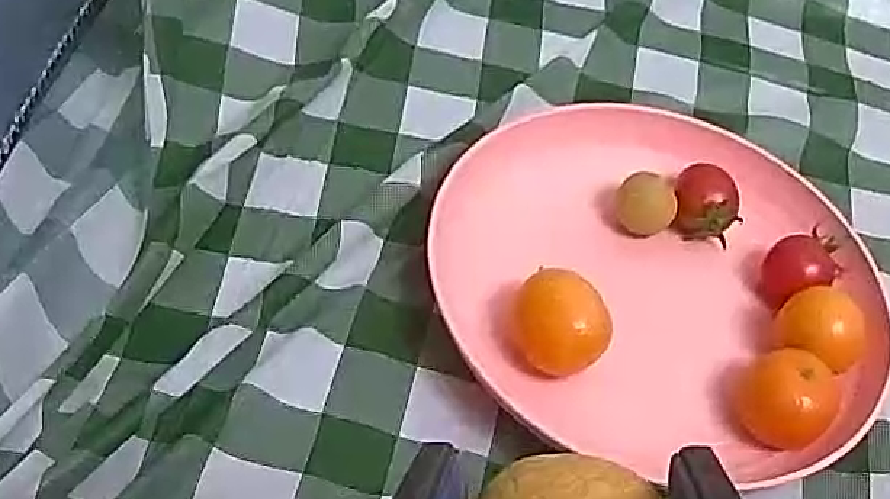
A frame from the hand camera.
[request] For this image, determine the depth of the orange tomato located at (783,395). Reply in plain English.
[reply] Estimated at 39.3 cm.
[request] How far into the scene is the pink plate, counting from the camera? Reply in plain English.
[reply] The pink plate sits about 45.7 cm away.
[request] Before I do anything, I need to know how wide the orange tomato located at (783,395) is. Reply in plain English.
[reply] Roughly 3.9 cm.
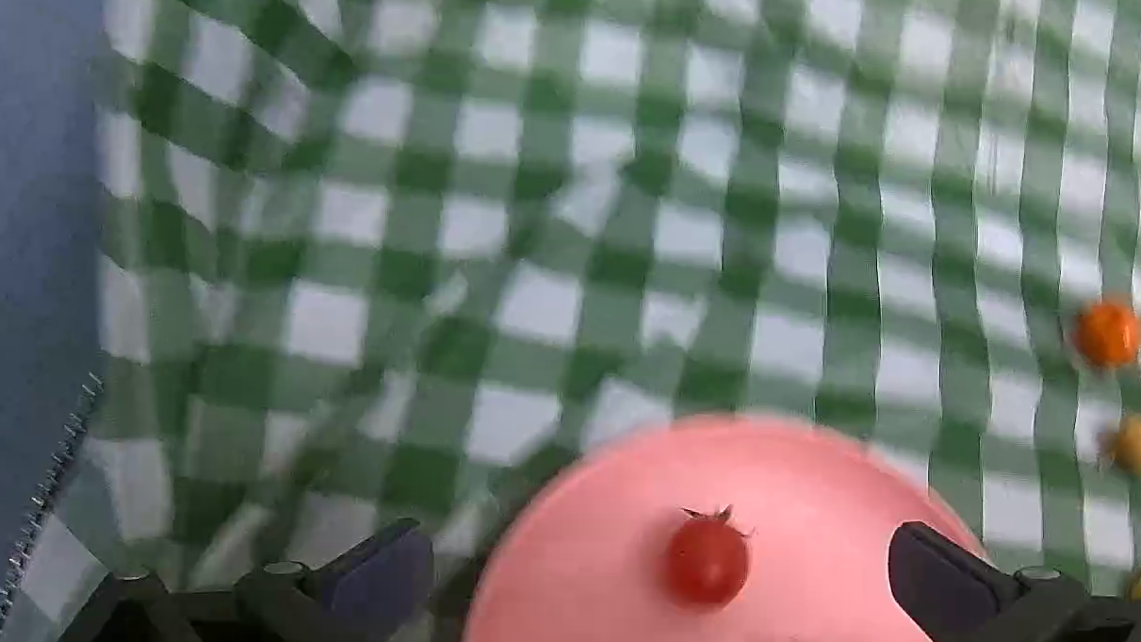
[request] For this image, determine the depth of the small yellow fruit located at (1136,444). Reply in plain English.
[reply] Estimated at 29.8 cm.
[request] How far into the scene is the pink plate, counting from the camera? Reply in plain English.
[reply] The pink plate sits about 22.2 cm away.
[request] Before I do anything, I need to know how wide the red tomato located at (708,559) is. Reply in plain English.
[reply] Roughly 2.8 cm.
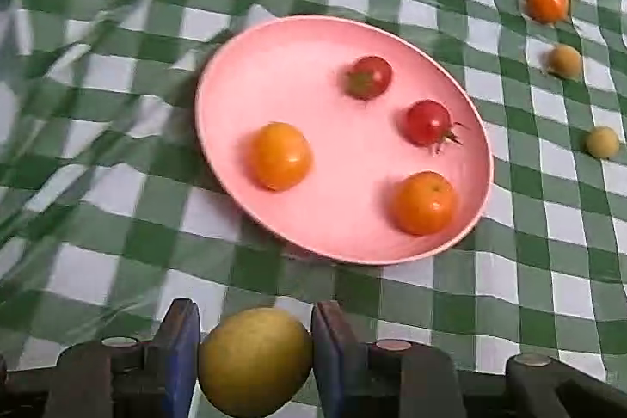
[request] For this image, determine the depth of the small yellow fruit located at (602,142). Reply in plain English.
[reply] Estimated at 45.0 cm.
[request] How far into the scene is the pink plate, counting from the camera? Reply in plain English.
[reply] The pink plate sits about 43.7 cm away.
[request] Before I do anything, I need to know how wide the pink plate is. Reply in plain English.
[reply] Roughly 19.6 cm.
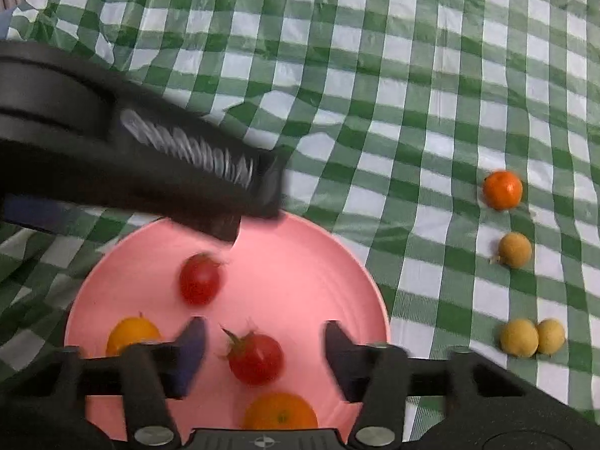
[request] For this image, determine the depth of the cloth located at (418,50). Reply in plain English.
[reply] Estimated at 37.1 cm.
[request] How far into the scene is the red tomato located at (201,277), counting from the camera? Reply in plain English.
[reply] The red tomato located at (201,277) sits about 23.6 cm away.
